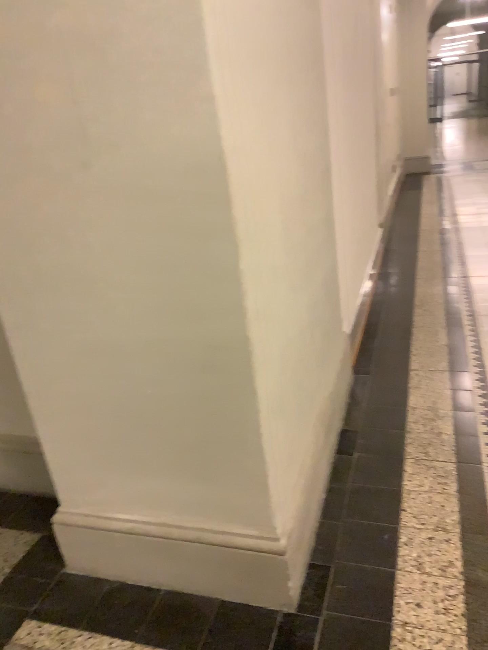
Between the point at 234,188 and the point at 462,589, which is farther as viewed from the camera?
the point at 462,589

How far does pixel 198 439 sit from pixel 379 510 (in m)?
0.85

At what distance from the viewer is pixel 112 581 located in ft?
6.04

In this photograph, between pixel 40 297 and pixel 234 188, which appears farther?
pixel 40 297

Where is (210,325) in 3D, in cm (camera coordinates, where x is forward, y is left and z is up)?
(138, 8, -2)

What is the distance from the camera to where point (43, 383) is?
5.34 ft

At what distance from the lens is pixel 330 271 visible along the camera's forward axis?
2.99 meters

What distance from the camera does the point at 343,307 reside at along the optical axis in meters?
3.65

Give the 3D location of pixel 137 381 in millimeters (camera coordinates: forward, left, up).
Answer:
(1518, 296, -177)

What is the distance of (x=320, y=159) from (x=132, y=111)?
1.82m

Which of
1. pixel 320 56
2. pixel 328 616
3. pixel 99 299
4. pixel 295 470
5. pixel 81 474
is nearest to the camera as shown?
pixel 99 299

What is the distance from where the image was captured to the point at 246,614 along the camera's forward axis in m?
1.66

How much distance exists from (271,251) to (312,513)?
99 centimetres

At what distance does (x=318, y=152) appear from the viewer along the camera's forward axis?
2.81 metres

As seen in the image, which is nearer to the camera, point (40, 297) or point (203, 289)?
point (203, 289)

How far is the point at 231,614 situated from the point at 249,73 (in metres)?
1.62

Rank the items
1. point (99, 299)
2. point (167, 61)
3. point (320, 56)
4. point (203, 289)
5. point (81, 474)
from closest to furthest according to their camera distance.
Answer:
point (167, 61)
point (203, 289)
point (99, 299)
point (81, 474)
point (320, 56)

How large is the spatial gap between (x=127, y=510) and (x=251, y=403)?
0.61 meters

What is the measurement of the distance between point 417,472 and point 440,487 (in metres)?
0.11

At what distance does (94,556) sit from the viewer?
1837mm

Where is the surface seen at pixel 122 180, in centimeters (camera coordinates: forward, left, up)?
(129, 29, 33)

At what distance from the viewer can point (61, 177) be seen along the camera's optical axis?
1.33 meters

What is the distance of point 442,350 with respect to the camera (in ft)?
10.2
